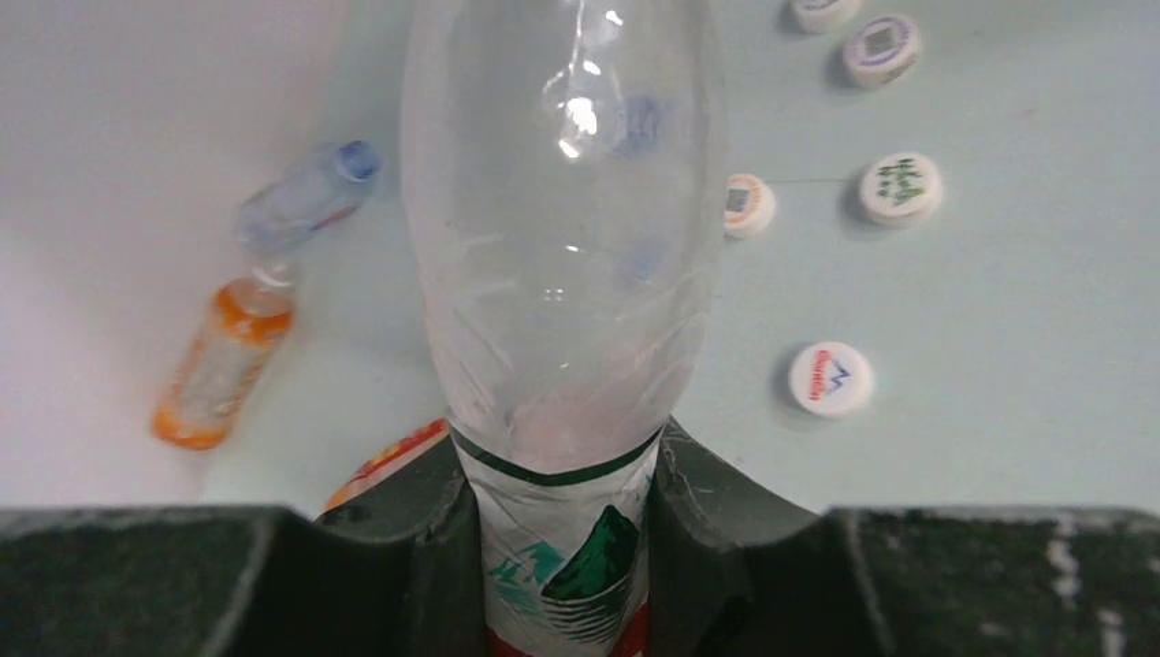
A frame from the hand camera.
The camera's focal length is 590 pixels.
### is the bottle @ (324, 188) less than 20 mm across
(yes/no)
No.

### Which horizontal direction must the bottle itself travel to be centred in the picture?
Right.

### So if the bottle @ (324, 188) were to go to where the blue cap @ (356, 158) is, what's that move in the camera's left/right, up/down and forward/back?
32 mm right, 22 mm up, 12 mm back.

